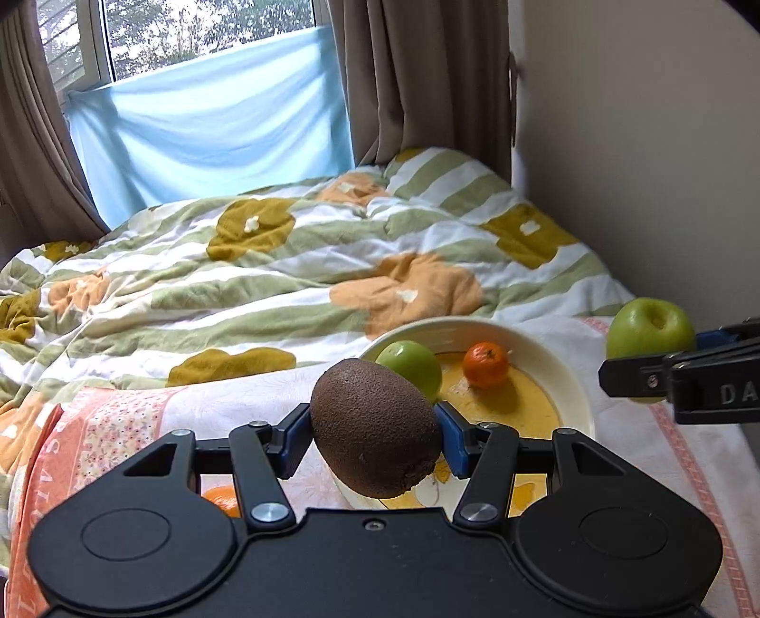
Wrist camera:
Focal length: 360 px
| width (the mandarin) (millimeters) | 38 |
| nearer to lens (the brown kiwi / the white bowl) | brown kiwi |
| camera-to-mandarin distance (millimeters) | 268 |
